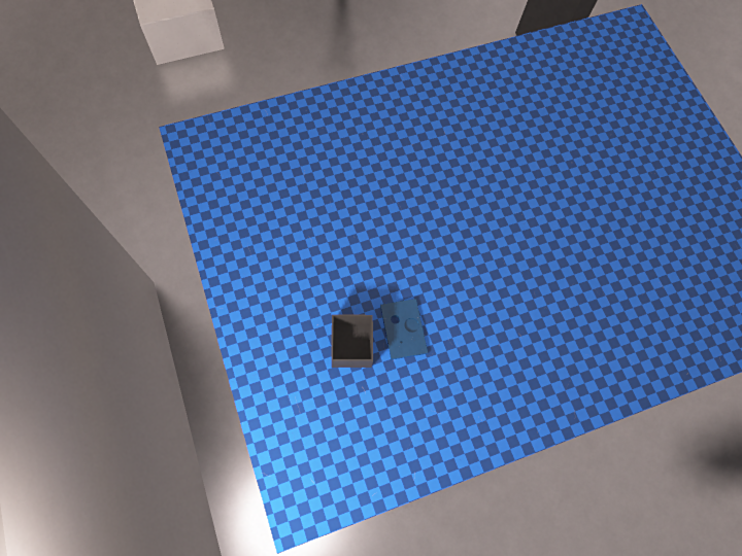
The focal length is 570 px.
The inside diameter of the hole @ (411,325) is 3.0 centimetres.
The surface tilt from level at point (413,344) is 0°.
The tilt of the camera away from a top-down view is 21°.
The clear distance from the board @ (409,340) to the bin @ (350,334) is 2.6 centimetres.
